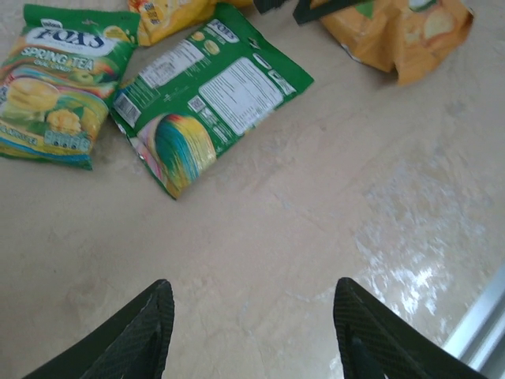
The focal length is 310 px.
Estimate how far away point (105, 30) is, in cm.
30.5
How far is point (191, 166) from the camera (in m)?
0.27
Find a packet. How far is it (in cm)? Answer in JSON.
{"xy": [188, 106], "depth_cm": 27.9}
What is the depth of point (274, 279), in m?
0.27
